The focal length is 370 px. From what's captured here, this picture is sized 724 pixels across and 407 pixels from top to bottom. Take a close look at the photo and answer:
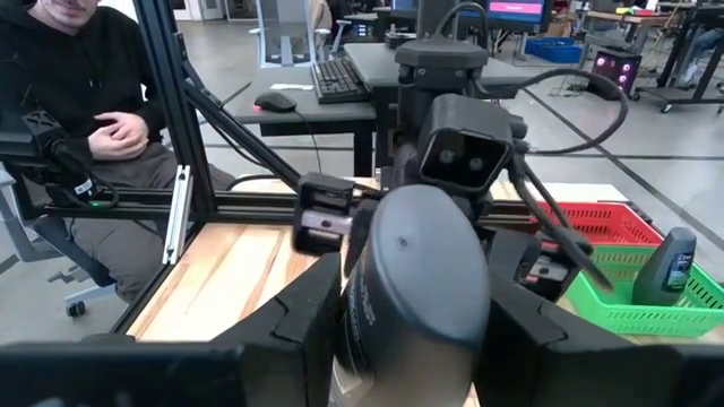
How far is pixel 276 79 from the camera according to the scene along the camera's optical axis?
4.029ft

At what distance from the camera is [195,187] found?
595mm

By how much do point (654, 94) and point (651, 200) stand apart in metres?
2.503

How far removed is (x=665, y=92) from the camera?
4.129m

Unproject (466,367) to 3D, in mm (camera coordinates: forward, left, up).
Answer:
(68, -19, -30)

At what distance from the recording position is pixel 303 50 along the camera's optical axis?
10.709 feet

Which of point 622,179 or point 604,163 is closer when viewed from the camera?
point 622,179

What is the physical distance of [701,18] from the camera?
12.151 ft

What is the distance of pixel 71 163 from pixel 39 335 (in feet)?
4.229

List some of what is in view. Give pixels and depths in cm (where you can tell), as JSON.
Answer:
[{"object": "dark grey bottle", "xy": [420, 271], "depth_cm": 6.9}, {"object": "person", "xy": [79, 102]}]

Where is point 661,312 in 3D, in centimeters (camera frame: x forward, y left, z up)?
(39.7, -32.6, -11.8)

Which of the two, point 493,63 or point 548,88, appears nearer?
point 493,63

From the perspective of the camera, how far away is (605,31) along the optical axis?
4.840m

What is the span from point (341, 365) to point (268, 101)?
921 mm

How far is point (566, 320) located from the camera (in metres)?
0.066

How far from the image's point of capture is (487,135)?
0.654ft

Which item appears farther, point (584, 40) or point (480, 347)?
point (584, 40)

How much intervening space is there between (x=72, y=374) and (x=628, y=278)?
0.618 m
